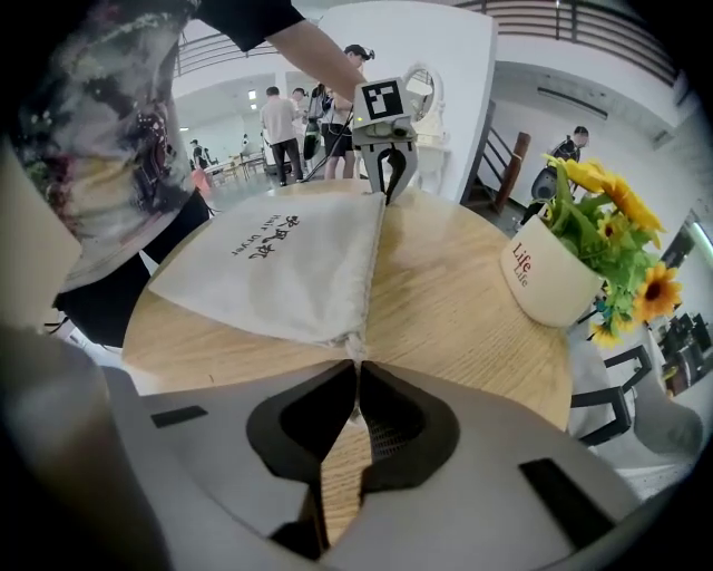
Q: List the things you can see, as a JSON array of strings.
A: ["white drawstring bag", "round wooden table", "white flower pot", "yellow flowers", "gripper with black fingers", "second gripper with a black-and-white marker", "person in a patterned shirt", "people in the background", "white oval mirror", "chair", "railing"]
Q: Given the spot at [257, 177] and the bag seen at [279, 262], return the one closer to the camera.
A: The bag seen at [279, 262]
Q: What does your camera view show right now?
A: A white drawstring bag lies on a round wooden table between my gripper and another hand-held gripper, with a pot of yellow flowers to the right and people in the background.
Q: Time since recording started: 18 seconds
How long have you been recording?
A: I have been recording for 18 seconds.
